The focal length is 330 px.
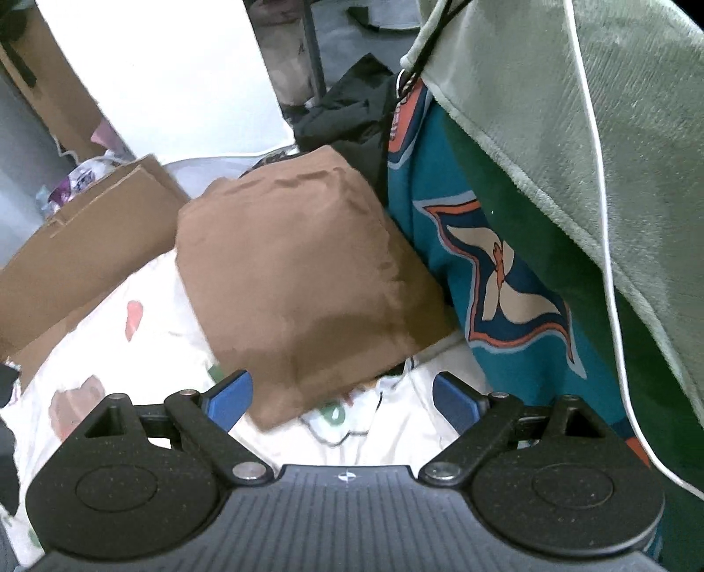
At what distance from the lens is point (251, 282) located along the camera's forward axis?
340 mm

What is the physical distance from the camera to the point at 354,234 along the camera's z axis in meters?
0.366

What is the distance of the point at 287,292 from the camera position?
34.2 cm

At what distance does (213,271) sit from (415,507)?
1.122ft

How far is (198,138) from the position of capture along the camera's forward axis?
0.393m

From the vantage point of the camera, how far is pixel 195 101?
0.337 m

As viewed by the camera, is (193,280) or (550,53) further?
(193,280)

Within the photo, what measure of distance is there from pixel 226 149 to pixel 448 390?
1.592ft

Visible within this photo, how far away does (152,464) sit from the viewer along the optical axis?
52mm

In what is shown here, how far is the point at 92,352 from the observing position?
19.48 inches

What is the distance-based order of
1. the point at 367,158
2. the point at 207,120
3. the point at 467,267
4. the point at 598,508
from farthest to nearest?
the point at 367,158, the point at 207,120, the point at 467,267, the point at 598,508

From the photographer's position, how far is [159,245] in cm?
47.9

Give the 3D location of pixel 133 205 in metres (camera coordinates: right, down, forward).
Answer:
(-0.322, -0.141, 0.384)

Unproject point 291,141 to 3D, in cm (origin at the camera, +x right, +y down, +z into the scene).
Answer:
(-10.7, -27.2, 49.8)

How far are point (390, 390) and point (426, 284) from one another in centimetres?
13.6

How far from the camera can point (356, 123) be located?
1.619 ft

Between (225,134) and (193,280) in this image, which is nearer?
(193,280)

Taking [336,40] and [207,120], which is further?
[336,40]

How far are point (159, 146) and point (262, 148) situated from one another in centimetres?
17.2

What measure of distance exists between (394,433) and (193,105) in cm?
49.8

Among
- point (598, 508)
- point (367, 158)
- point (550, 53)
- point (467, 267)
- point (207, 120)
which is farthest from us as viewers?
point (367, 158)

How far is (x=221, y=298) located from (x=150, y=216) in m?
0.232

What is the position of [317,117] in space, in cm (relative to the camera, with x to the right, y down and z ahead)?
(-6.7, -33.3, 52.0)
